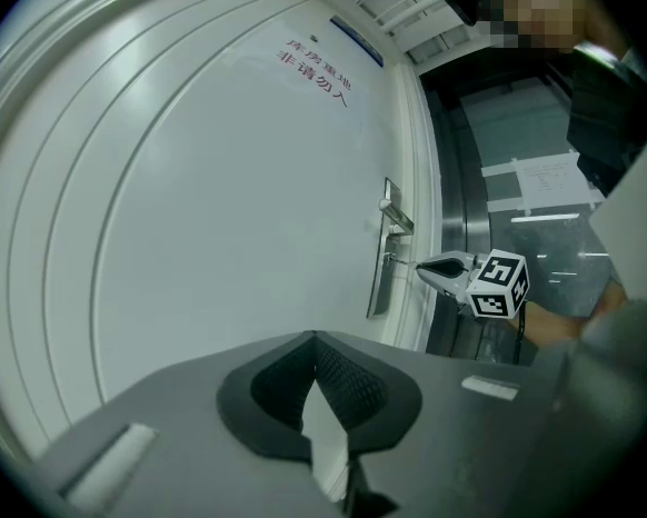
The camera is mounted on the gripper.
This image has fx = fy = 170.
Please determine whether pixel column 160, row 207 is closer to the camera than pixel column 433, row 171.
Yep
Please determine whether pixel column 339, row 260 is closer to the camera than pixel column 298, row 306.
Nope
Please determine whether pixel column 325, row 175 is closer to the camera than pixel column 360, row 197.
Yep
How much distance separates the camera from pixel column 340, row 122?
About 27.9 cm
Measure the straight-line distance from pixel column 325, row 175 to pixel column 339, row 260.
About 14.8 cm
